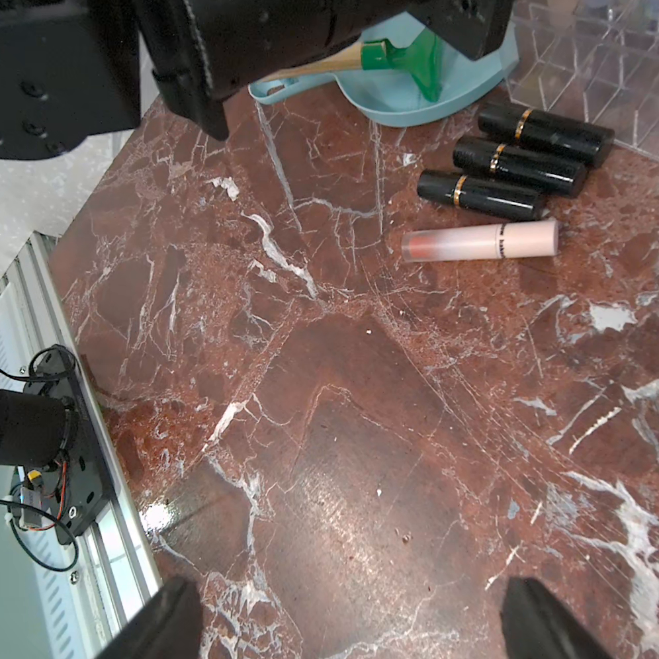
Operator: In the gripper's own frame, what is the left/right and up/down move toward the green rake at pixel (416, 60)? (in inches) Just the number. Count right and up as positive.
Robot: [1.8, 4.5]
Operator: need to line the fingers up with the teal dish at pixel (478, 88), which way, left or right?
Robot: right
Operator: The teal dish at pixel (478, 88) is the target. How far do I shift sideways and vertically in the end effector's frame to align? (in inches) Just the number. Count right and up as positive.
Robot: [3.3, 3.8]
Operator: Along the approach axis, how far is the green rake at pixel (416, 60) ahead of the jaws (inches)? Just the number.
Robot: 12.6
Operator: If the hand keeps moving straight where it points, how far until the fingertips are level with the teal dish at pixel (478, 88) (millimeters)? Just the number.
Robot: 278
